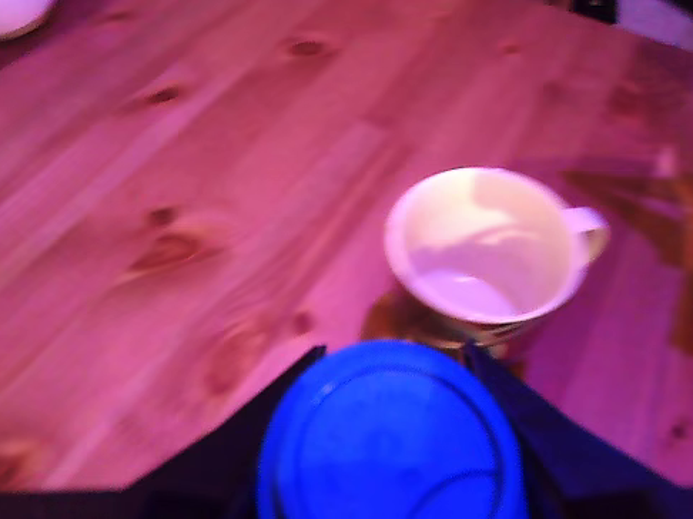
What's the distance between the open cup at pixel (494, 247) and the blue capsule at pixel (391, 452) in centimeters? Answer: 25.2
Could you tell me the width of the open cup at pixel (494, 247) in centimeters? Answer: 8.2
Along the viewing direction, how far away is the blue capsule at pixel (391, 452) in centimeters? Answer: 8.0
